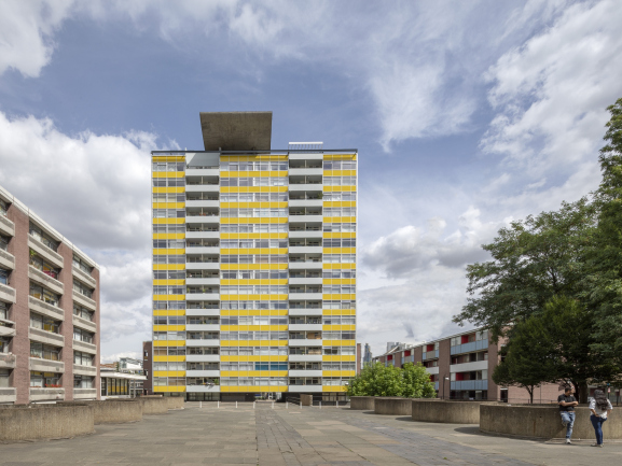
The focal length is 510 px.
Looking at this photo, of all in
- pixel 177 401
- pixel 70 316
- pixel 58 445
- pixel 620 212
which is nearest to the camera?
pixel 58 445

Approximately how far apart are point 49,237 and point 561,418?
52476mm

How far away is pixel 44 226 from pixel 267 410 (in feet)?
95.8

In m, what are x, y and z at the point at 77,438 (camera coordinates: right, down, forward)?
(-8.82, 7.76, 19.07)

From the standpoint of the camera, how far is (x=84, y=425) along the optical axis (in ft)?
65.4

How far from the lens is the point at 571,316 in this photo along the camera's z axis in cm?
3583

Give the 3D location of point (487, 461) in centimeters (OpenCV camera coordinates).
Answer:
(461, 596, 1346)

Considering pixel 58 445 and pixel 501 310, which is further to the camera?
pixel 501 310

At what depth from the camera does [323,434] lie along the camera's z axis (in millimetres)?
21019

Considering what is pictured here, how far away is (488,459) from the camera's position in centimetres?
1382

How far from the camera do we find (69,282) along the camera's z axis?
195 feet

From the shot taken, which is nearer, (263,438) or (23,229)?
(263,438)

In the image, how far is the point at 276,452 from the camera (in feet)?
50.6

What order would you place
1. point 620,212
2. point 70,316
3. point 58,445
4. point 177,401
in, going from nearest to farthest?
point 58,445, point 620,212, point 177,401, point 70,316

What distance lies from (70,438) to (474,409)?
18.6m

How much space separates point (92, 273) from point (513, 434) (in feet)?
212

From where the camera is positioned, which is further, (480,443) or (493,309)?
(493,309)

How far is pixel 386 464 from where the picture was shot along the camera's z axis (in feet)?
42.7

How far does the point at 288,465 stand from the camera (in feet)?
42.4

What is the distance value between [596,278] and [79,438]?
3016 centimetres

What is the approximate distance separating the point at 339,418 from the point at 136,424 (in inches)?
486

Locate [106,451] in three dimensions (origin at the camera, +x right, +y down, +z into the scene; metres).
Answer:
(-6.28, 6.71, 15.54)

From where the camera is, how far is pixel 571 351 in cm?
3548
